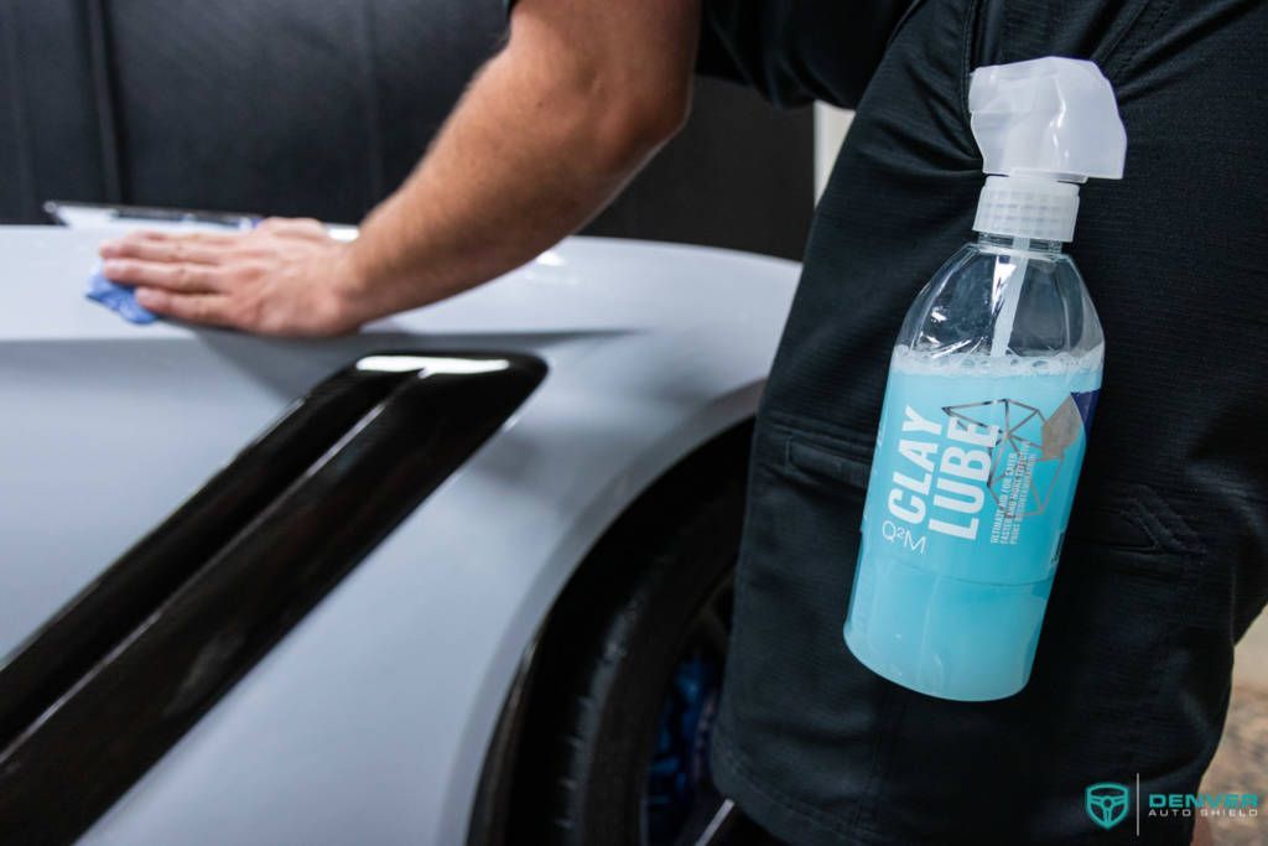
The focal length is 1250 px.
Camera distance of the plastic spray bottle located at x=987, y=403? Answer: 39.4 centimetres
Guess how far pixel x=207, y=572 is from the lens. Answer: 52.6 centimetres
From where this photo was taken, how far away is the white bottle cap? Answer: 39.0 centimetres
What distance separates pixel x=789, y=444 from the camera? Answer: 48.1 centimetres
